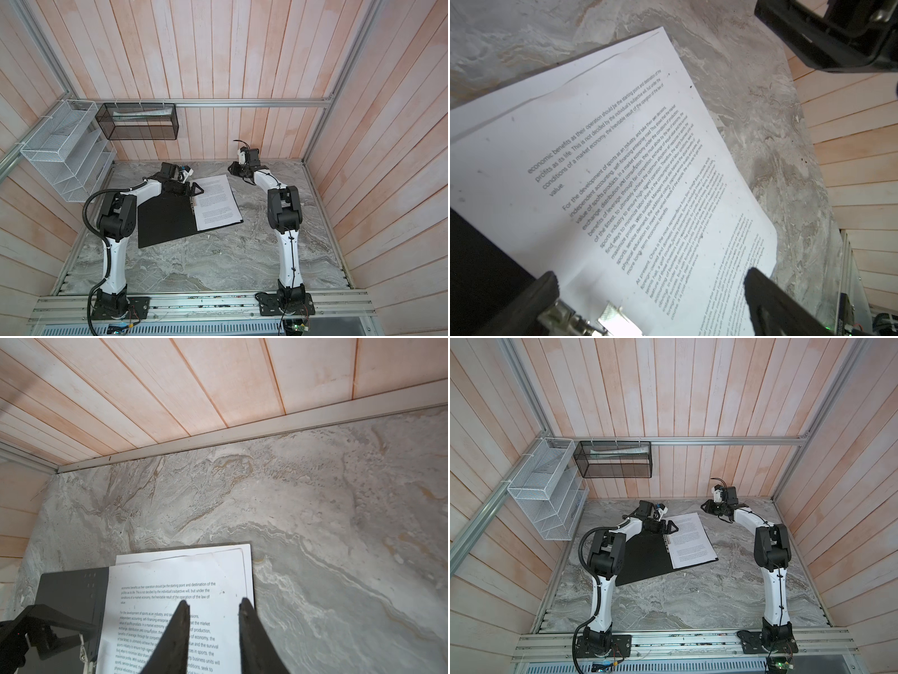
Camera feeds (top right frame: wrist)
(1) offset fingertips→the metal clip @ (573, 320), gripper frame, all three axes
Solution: left 4.4cm, down 3.3cm, forward 0.1cm
